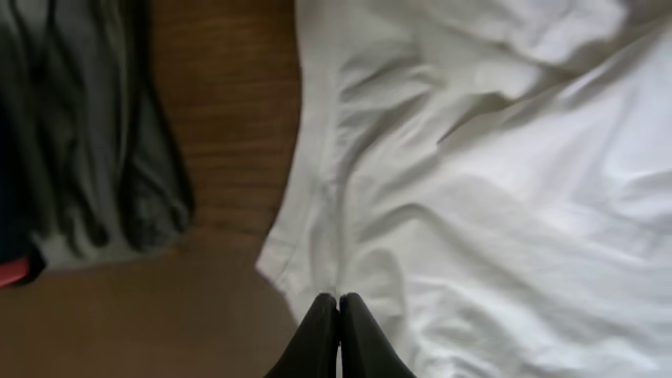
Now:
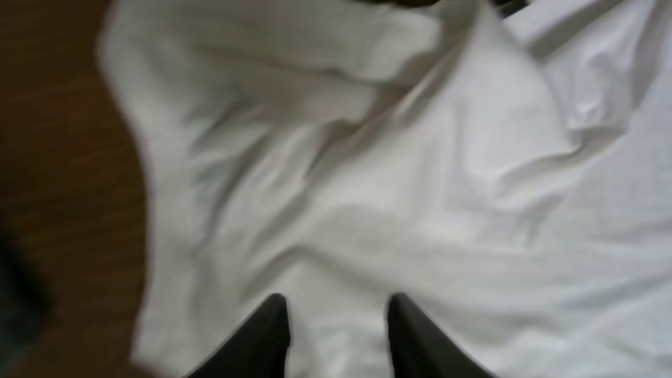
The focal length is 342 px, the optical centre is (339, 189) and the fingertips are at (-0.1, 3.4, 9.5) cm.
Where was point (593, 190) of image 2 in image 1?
out of view
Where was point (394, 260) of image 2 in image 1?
[503, 239]
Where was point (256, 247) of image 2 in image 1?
[382, 195]
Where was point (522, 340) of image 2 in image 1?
[608, 347]
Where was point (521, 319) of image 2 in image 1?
[612, 327]
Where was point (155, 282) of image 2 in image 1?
[285, 207]
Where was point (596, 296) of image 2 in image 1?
out of view
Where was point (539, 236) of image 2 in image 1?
[660, 250]
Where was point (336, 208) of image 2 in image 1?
[463, 176]
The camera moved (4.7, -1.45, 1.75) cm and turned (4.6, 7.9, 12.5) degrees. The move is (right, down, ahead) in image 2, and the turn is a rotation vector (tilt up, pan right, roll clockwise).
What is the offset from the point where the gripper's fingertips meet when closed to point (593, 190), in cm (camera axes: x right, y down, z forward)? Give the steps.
In image 1: out of view, so can't triangulate
Depth by eye ≈ 21.9 cm
Right of the camera ≈ 16.5 cm
Down from the camera ≈ 0.1 cm
From the fingertips = (right, down, depth) − fingertips = (16.5, 0.1, 21.9) − (-0.1, 3.4, 9.5) = (16.6, -3.3, 12.4) cm
Would the fingertips close on that exact spot? no
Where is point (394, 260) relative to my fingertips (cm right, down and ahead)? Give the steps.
In image 1: (503, 239)
Lens distortion: small
Without the rotation = (503, 239) rotated by (-4.6, -7.9, -12.5) degrees = (459, 233)
Disparity in x = 459 − 394 = 65 px
Pixels from centre = 459 − 339 = 120 px
Depth = (focal length × move right − pixels from centre × move ahead) / disparity = (342 × 4.7 − 120 × 1.75) / 65 = (1607.4 − 210) / 65 = 1397.4 / 65 = 21.5 cm
Right of the camera = (x − centre x) × depth / focal length = (394 − 339) × 21.5 / 342 = 3.5 cm
Down from the camera = (y − centre y) × depth / focal length = (260 − 189) × 21.5 / 342 = 4.5 cm
From the fingertips = (right, down, depth) − fingertips = (3.5, 4.5, 21.5) − (-0.1, 3.4, 9.5) = (3.6, 1.1, 12.0) cm
Would the fingertips close on that exact spot? no
